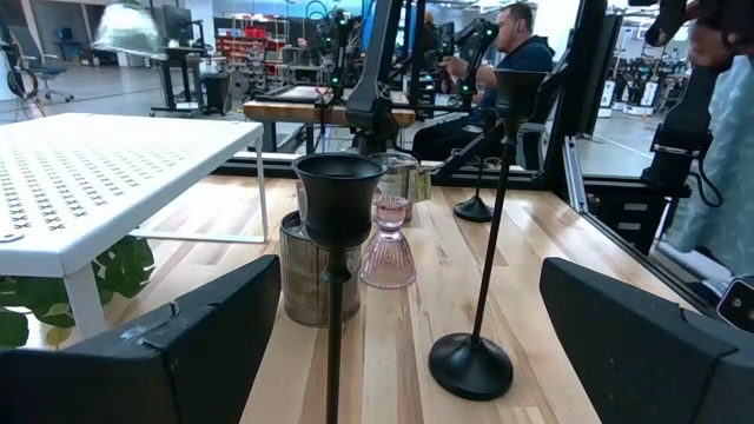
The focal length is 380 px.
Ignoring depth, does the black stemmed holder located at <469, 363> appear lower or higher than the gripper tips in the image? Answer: lower
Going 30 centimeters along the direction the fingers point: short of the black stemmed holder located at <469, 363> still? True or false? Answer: false
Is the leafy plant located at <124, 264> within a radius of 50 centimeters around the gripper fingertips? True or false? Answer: true
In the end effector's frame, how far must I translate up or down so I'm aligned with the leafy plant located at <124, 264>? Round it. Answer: 9 centimeters down
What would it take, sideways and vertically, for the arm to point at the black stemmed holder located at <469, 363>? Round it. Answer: 6 centimeters to the right and 16 centimeters down
